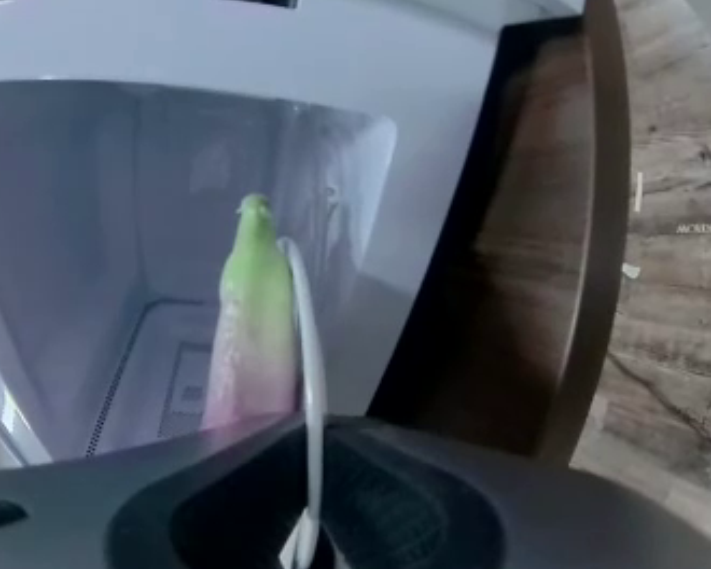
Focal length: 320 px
> Compute the depth of point (475, 78) in camera coordinates. Report lengths in centimetres.
9.5 centimeters
> Compute the depth of point (584, 67) in camera coordinates. Report lengths in centimetres.
8.1 centimeters
> Compute the depth of point (412, 207) in camera coordinates. Report lengths in centimetres.
11.8 centimeters
> Compute the depth of point (332, 63) in camera coordinates. Report lengths in centimetres.
8.3 centimeters
> Compute the depth of point (518, 130) in camera coordinates. Report lengths in centimetres.
10.9 centimeters
> Compute the depth of point (182, 130) in camera coordinates. Report lengths in centimetres.
28.8 centimeters
